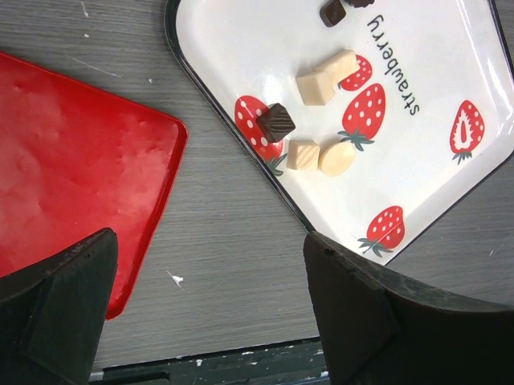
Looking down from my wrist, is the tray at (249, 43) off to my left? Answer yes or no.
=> no
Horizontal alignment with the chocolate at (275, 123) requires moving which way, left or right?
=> For the chocolate at (275, 123), it's right.
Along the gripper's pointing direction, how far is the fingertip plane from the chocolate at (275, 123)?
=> 157 millimeters forward.
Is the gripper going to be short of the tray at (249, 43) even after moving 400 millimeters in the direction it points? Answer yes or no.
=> no
